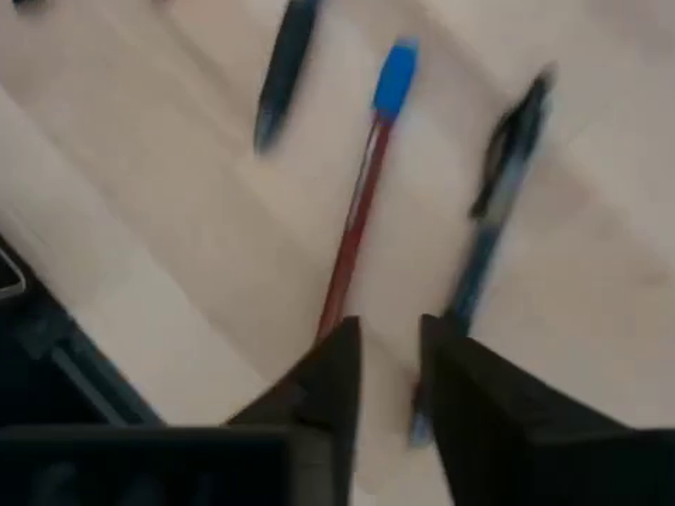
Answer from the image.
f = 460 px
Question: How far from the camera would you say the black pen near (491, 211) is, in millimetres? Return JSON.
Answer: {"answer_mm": 156}

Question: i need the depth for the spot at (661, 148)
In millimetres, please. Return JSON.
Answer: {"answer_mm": 148}

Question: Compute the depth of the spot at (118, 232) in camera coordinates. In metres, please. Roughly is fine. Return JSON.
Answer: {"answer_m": 0.17}

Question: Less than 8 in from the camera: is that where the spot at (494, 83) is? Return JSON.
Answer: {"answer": true}

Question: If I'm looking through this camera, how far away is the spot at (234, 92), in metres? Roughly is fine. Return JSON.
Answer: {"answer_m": 0.16}

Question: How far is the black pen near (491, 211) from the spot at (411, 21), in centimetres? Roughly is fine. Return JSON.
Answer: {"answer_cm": 7}

